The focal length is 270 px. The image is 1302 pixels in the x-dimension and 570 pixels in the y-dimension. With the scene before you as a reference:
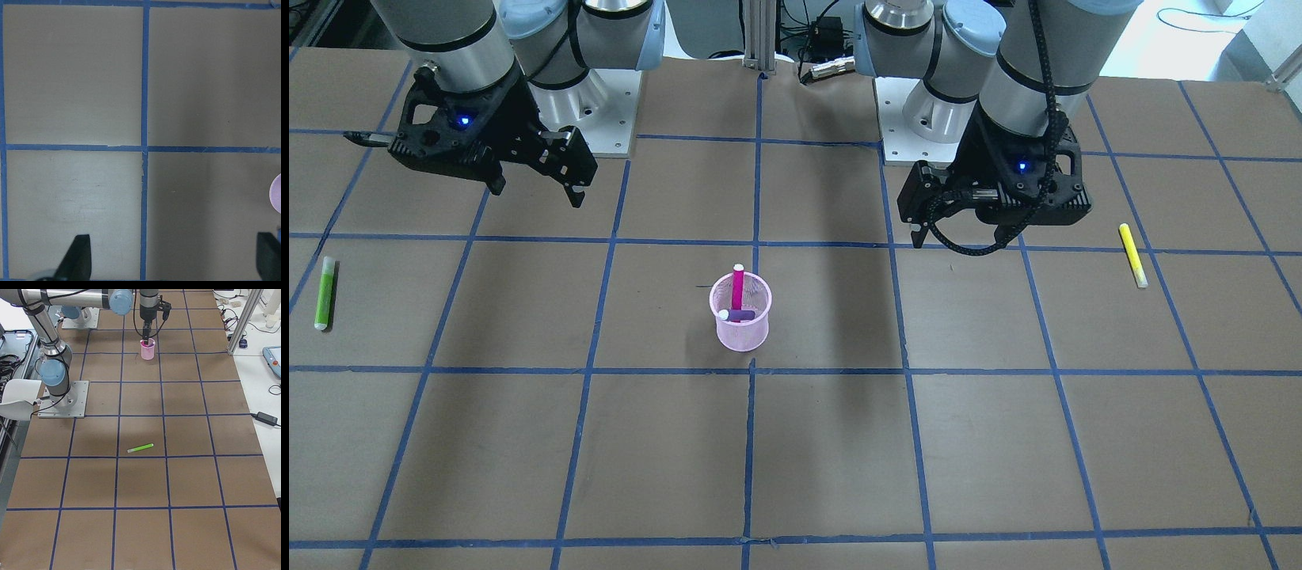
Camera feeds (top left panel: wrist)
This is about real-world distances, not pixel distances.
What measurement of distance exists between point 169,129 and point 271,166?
0.613 feet

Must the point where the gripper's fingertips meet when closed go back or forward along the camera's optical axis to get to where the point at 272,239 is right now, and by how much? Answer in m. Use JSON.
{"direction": "back", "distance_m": 0.028}

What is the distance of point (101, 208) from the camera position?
473 millimetres

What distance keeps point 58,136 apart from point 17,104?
3.38 inches

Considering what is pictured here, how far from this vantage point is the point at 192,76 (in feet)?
1.482

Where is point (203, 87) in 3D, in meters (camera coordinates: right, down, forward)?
(0.106, -0.089, 0.452)

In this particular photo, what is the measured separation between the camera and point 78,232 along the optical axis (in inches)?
18.77

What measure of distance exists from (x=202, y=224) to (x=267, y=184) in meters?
0.131

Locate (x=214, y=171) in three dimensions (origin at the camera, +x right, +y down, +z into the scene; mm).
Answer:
(127, 54, 462)

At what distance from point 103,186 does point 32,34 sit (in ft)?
0.913

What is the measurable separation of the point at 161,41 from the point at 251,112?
0.633 feet

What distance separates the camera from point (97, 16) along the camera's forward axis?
0.449m

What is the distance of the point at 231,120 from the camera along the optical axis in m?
0.455

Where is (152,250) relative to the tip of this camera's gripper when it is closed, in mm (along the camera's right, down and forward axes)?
(2, 135, 316)

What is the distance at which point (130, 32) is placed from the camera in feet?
1.473

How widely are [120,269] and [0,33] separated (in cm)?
44.8

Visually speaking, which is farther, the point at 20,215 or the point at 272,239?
the point at 20,215

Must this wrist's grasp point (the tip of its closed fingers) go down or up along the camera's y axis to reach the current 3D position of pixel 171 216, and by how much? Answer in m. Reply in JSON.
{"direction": "down", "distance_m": 0.075}

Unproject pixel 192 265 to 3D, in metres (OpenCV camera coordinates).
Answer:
(0.093, 0.221, 0.476)

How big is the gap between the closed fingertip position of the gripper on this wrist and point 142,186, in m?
0.309

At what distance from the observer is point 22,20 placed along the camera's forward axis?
45.2 cm

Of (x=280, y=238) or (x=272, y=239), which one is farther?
(x=280, y=238)

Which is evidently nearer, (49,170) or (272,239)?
(272,239)

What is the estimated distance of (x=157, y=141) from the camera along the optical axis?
1.513 feet

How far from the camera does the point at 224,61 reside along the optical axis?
0.448 metres
